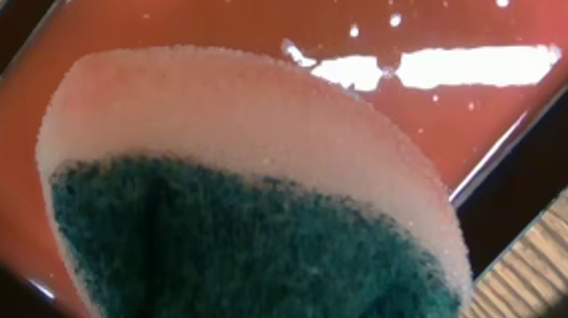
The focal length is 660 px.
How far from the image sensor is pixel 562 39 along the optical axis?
258 mm

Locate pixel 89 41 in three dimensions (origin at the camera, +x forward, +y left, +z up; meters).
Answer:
(0.243, 0.075, 0.045)

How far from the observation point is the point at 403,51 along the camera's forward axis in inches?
10.04

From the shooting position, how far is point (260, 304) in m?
0.07

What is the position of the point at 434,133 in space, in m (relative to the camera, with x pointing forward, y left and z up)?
(0.263, -0.057, 0.010)

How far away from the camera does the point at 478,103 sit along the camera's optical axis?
0.859 feet

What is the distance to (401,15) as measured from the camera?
0.25 meters

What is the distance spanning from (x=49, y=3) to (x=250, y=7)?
76mm

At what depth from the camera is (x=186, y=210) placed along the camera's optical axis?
0.229ft

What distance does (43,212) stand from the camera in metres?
0.26

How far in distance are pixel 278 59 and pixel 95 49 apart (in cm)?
7.1

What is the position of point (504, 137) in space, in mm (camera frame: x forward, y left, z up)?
(266, -84, 9)

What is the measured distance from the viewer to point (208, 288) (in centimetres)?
7.0

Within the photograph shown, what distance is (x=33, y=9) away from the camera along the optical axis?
0.744 feet

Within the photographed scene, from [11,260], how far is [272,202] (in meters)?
0.22
